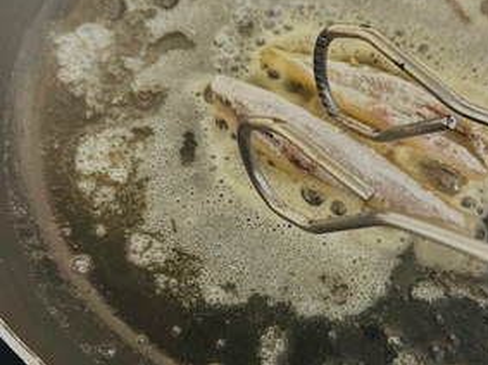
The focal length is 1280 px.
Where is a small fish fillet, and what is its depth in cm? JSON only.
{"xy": [340, 150], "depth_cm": 48.4}
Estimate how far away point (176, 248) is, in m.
0.48
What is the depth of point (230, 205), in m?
0.49
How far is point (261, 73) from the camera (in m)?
0.52
